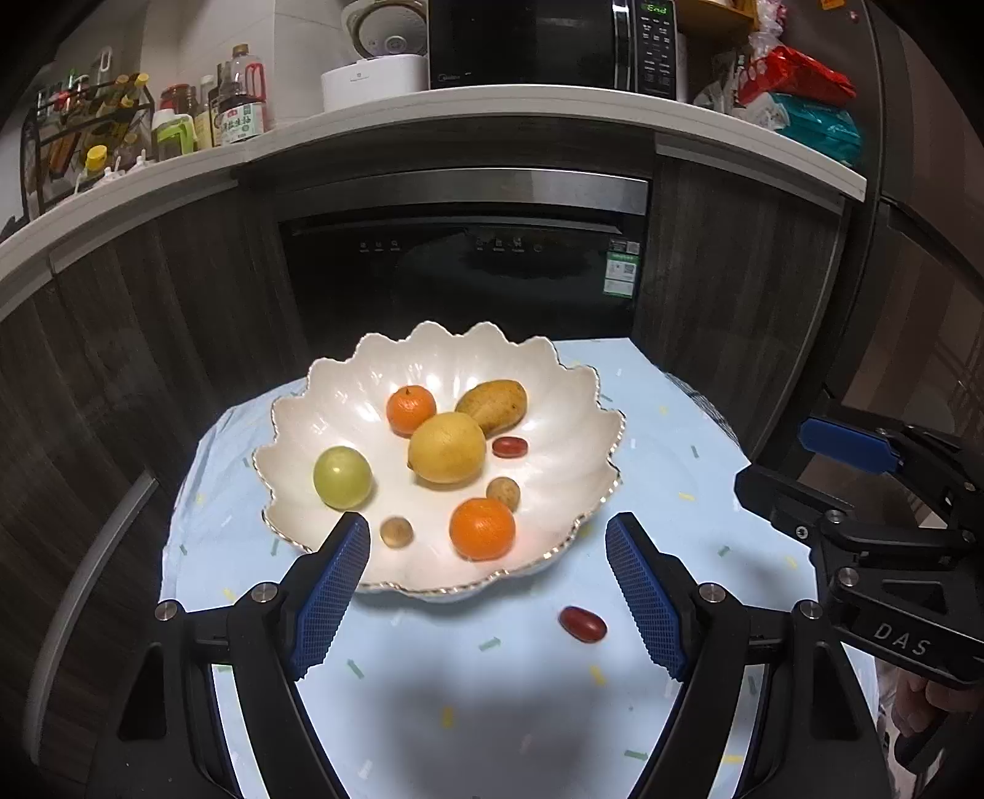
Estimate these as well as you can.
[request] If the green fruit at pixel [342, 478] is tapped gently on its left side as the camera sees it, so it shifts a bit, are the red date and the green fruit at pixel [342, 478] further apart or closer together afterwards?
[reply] closer together
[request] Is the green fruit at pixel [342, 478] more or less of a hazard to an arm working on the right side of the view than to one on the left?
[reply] less
